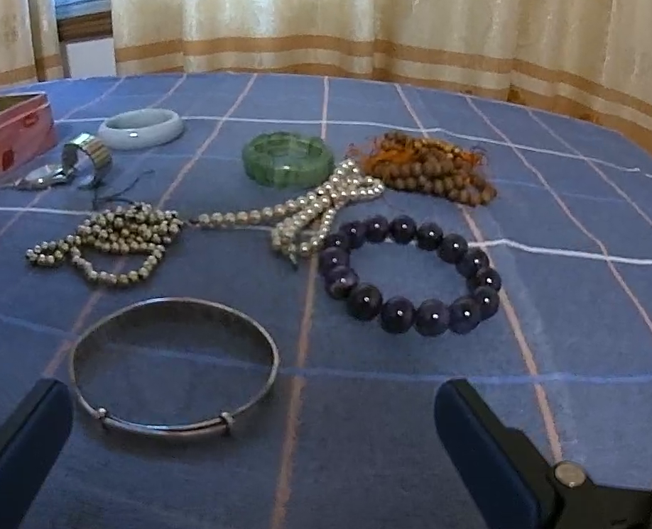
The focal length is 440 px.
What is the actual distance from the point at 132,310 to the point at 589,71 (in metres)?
1.124

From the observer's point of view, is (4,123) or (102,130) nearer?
(4,123)

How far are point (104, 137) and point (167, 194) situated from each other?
0.396ft

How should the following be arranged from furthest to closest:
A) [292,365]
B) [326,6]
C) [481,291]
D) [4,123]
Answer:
[326,6], [4,123], [481,291], [292,365]

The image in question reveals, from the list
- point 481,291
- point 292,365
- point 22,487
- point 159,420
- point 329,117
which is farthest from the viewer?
point 329,117

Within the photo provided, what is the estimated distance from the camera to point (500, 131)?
0.411 meters

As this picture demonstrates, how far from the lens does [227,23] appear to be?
0.760m

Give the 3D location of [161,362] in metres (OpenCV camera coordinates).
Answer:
(-0.057, 0.035, 0.141)

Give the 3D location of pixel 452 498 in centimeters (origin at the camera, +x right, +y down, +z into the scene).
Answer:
(3.9, 6.7, 11.0)

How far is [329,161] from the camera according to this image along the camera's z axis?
0.887ft

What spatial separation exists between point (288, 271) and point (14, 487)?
14.5 centimetres

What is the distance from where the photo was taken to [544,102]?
886 mm

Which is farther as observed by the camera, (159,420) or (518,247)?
(518,247)

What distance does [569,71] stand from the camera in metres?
0.869

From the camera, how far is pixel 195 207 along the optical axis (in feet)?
0.770

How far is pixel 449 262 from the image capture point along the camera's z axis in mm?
210

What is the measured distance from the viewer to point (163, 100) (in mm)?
422

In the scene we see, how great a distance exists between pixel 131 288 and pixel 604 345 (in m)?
0.213

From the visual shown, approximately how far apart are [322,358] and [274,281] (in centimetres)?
4.7

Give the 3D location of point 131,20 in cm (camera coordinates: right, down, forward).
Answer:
(-38.6, -51.6, 73.8)

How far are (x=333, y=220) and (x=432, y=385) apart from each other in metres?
0.113

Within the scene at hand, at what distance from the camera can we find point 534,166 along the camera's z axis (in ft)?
1.112

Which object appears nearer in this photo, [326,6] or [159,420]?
[159,420]
